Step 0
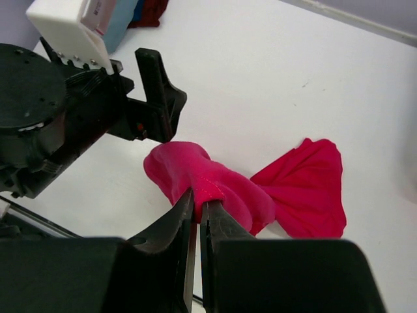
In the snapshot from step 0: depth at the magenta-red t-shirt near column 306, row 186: 51.2 cm
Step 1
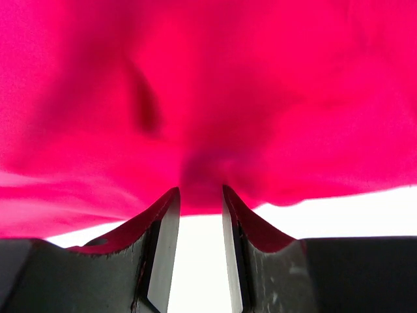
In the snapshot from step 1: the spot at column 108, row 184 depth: 15.5 cm
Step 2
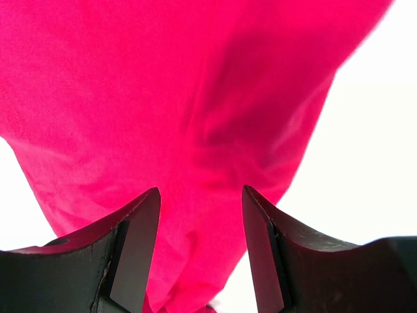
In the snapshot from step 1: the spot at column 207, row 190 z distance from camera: 16.0 cm
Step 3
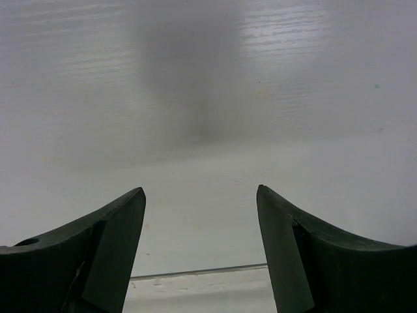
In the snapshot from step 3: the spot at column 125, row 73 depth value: 15.8 cm
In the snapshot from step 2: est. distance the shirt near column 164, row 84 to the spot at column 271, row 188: 9.8 cm
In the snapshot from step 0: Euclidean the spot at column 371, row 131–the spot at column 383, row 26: 26.3 cm
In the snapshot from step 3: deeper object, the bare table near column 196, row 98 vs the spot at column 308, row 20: the bare table near column 196, row 98
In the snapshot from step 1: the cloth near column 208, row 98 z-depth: 11.4 cm
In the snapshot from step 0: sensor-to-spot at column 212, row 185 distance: 13.8 cm
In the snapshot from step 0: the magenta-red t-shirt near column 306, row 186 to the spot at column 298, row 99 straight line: 19.8 cm
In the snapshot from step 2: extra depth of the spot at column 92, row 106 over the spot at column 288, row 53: 4.4 cm
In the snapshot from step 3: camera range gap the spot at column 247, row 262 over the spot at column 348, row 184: 11.5 cm
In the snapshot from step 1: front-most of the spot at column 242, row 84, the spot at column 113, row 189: the spot at column 242, row 84
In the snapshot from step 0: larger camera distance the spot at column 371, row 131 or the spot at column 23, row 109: the spot at column 371, row 131
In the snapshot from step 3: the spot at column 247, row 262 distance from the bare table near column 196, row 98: 27.9 cm
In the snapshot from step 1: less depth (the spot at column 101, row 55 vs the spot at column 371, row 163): the spot at column 101, row 55
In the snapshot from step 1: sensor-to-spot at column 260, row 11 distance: 9.0 cm
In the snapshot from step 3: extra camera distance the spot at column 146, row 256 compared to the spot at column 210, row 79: 16.9 cm
